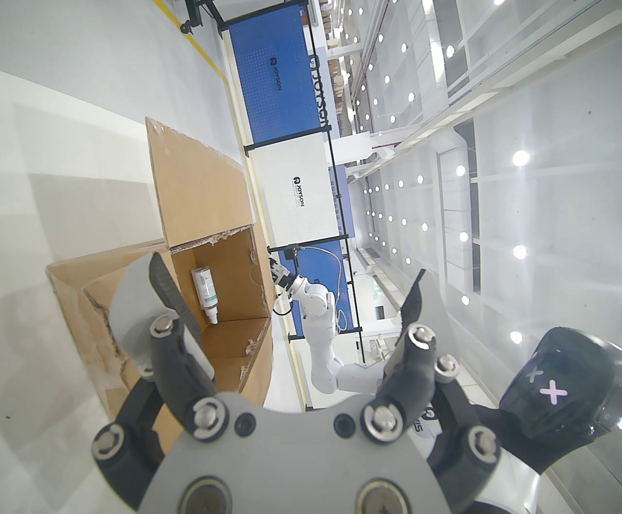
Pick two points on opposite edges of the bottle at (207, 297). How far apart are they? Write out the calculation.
True size ≈ 13.6 cm
Edges: (199, 267), (214, 323)
Size in the image = √((214 - 199)² + (323 - 267)²) = 58 px
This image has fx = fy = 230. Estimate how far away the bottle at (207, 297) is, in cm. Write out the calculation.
Distance from the camera = focal length × true size / size in the image = 230 × 13.6 / 58 = 53.9 cm
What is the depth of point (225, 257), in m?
0.524
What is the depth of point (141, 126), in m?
0.428
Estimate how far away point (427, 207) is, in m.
5.807
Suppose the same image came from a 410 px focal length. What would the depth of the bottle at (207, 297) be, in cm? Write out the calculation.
Distance from the camera = focal length × true size / size in the image = 410 × 13.6 / 58 = 96.1 cm
